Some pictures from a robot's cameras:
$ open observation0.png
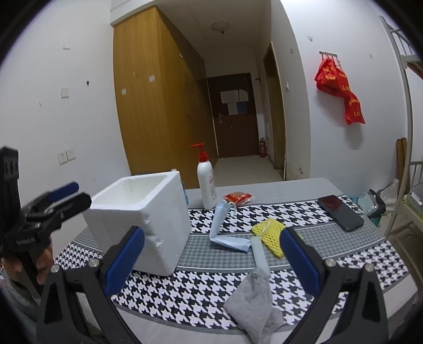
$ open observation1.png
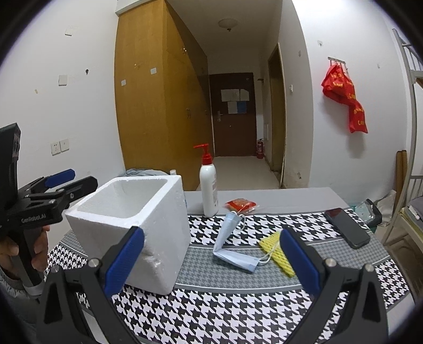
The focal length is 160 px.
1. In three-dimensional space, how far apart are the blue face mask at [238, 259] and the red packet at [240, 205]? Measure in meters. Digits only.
0.20
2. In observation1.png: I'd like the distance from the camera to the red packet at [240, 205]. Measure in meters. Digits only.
0.45
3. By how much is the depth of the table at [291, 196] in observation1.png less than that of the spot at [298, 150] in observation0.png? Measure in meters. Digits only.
1.04
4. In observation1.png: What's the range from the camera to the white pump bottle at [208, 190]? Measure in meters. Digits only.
0.42
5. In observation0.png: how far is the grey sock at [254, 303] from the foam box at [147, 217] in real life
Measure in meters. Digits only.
0.21
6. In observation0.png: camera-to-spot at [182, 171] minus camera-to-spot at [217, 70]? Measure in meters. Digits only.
-1.64
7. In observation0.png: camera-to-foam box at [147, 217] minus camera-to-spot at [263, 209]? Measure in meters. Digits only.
-0.22
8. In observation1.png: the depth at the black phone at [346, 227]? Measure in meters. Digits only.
0.30
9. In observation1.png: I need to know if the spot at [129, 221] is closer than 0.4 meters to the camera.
yes
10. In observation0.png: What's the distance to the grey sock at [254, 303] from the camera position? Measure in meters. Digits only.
0.18
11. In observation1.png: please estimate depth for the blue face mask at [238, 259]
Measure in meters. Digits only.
0.27
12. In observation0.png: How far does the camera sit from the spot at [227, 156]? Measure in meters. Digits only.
4.09
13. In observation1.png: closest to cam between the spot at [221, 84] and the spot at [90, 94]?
spot at [90, 94]
